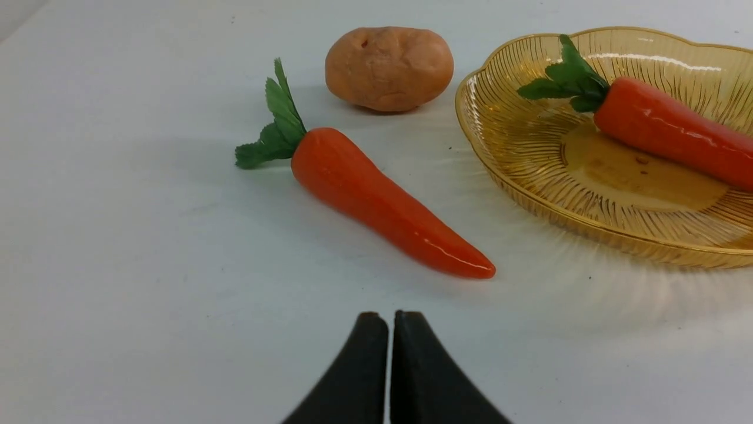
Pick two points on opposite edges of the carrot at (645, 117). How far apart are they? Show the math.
True span ≈ 4.0 cm
Endpoints: (632, 147), (658, 89)
Span in the image = sqrt((658 - 632)^2 + (147 - 89)^2) = 64 px
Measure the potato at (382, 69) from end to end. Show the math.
True span ≈ 9.2 cm
Endpoints: (325, 69), (453, 69)
Span in the image = 453 - 325 = 128 px
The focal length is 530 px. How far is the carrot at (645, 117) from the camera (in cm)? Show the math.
Depth = focal length * true span / span in the image = 530 * 4.0 / 64 = 33.1 cm
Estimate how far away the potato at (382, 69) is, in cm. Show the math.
Depth = focal length * true span / span in the image = 530 * 9.2 / 128 = 38.1 cm
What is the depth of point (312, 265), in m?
0.290
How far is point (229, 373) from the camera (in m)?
0.242
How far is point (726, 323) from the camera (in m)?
0.267
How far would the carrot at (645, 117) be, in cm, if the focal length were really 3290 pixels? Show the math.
Depth = focal length * true span / span in the image = 3290 * 4.0 / 64 = 205.6 cm
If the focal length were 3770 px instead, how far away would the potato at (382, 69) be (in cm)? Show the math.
Depth = focal length * true span / span in the image = 3770 * 9.2 / 128 = 271.0 cm
